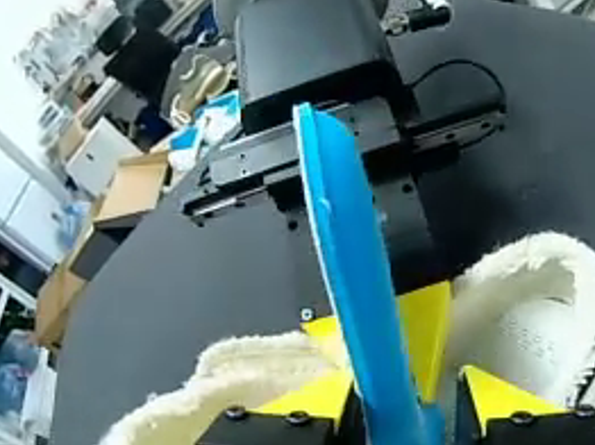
### Please report the distance between the lens and pixel (30, 368).
2.86 m.

### Identify whichever of the blue insole @ (357, 234) and pixel (57, 76) lies farther from the camera.
Pixel (57, 76).

### Estimate how far from the lens pixel (416, 280) is.
0.15 m.

### Let me know the depth of pixel (7, 78).
4.22 m.

### Estimate the distance from the camera to pixel (562, 26).
0.27 m.

### Can you tell me which is farther away, pixel (21, 298) or pixel (482, 98)?
Pixel (21, 298).

